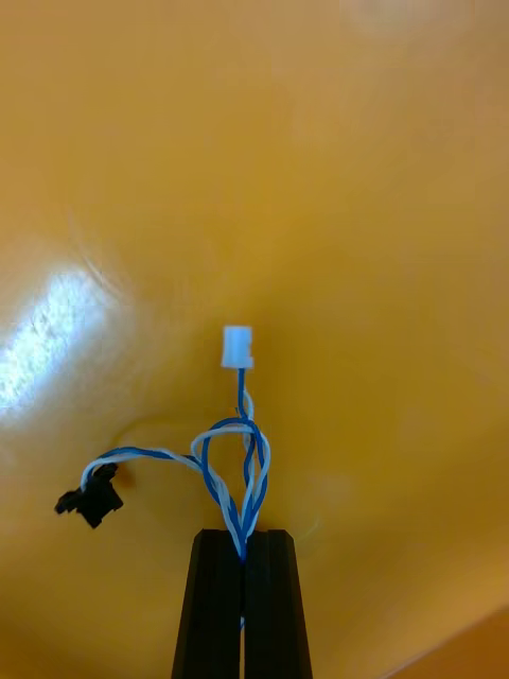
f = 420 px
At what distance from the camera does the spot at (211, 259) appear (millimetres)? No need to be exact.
84
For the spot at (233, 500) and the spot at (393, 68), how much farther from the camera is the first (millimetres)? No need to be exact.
35
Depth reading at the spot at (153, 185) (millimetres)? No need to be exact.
79
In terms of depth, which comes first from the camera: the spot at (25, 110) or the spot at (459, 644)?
spot at (25, 110)
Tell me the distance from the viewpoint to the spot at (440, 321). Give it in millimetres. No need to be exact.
86
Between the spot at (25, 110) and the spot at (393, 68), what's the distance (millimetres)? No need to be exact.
66
